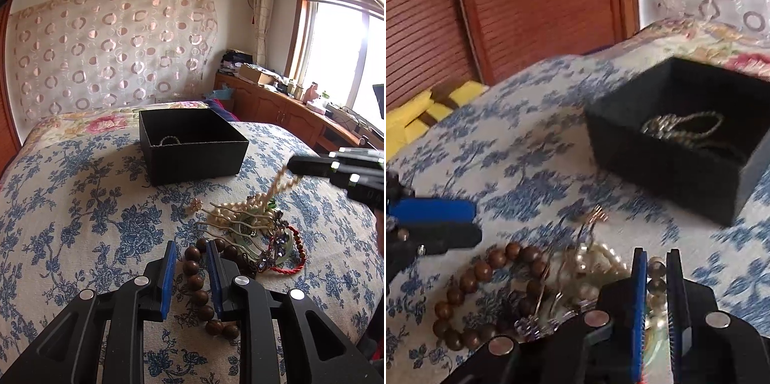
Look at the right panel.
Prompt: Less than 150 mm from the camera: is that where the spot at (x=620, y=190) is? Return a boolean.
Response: false

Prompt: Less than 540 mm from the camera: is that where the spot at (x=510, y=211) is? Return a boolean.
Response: true

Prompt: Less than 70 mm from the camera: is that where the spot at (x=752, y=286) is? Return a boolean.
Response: false

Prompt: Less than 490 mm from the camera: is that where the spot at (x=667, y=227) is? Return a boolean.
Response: true

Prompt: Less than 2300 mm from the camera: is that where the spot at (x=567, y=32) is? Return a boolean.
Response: true

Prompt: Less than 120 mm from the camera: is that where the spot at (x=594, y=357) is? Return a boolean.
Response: true

